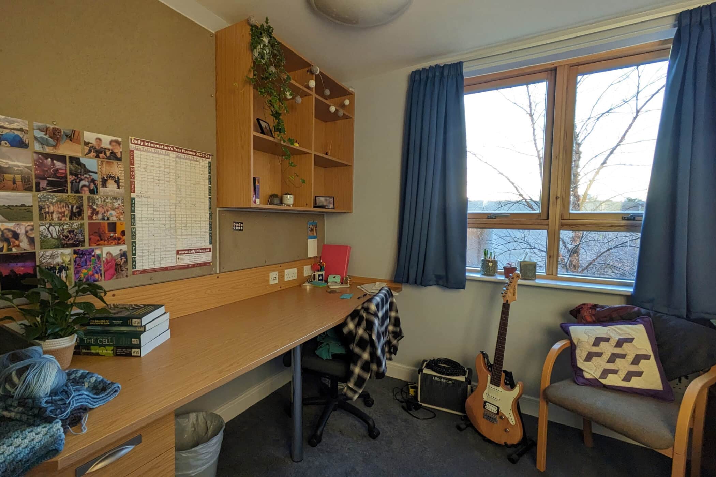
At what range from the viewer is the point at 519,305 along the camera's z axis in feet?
6.93

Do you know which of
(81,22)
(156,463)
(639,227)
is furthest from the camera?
(639,227)

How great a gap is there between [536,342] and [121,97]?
8.96 feet

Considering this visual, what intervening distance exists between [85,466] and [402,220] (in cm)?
209

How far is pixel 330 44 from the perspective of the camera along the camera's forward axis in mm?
2076

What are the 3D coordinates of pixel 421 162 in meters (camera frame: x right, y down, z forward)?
(0.48, -0.57, 2.30)

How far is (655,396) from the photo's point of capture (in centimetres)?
147

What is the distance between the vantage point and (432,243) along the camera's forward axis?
2.27 metres

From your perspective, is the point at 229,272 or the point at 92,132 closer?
the point at 92,132

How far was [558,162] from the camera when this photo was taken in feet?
6.82

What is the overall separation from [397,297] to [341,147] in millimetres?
1364

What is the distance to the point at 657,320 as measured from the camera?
1605 millimetres

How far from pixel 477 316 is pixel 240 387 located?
1.73m

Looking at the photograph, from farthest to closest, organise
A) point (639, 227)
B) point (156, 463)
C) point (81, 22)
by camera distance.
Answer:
point (639, 227) > point (81, 22) > point (156, 463)

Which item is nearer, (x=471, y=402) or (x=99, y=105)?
(x=99, y=105)

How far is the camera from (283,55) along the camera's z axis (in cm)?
175

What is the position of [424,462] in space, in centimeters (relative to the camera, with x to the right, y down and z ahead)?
(36, 122, 167)

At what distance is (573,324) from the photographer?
1.76 metres

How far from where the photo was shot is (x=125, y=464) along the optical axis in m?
0.83

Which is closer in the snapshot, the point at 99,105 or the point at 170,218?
the point at 99,105

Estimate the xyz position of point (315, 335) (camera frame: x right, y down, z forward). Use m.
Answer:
(-0.20, 0.46, 1.44)

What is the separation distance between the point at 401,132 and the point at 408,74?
44 cm

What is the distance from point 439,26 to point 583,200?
146 centimetres
